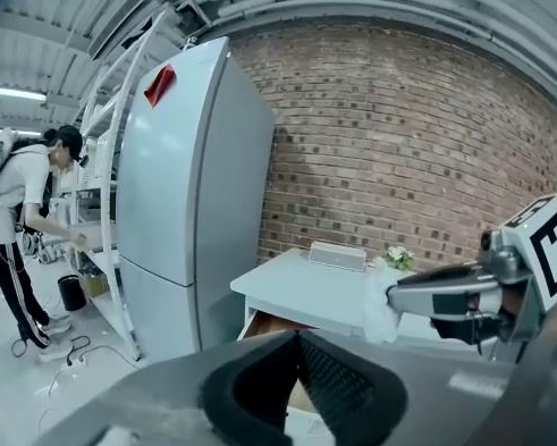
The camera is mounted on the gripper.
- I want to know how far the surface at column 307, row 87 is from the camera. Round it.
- 90 cm
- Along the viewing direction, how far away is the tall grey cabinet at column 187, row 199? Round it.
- 46 cm
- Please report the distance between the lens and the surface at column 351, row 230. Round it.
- 85 cm
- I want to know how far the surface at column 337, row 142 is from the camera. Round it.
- 86 cm
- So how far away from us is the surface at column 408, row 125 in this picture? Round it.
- 71 cm
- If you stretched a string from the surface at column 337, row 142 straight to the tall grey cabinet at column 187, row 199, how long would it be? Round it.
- 79 cm
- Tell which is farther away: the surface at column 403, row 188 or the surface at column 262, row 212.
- The surface at column 262, row 212
